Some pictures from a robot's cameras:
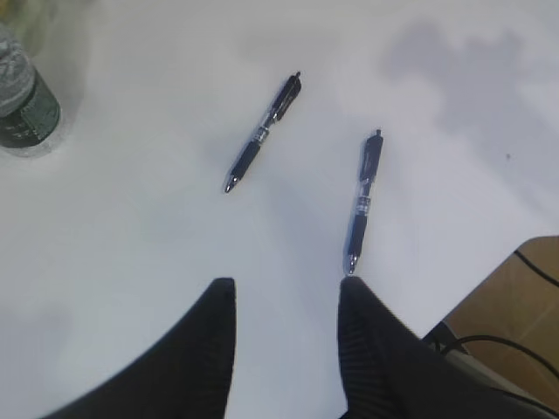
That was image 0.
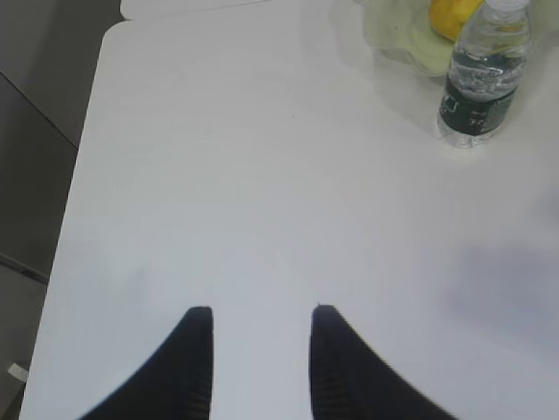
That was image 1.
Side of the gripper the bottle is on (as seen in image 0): left
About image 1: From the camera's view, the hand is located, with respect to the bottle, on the left.
